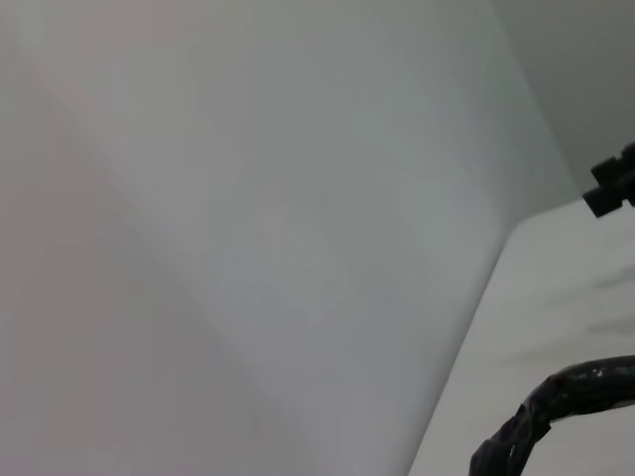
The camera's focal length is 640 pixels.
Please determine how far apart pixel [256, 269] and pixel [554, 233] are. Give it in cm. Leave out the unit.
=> 47.9
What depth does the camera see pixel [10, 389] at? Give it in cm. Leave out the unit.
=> 32.4
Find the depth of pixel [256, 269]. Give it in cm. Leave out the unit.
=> 50.6
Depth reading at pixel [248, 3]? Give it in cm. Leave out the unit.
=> 56.8
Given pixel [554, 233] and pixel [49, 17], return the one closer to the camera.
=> pixel [49, 17]
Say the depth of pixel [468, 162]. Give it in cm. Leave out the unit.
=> 87.3
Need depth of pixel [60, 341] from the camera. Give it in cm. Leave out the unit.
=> 35.2
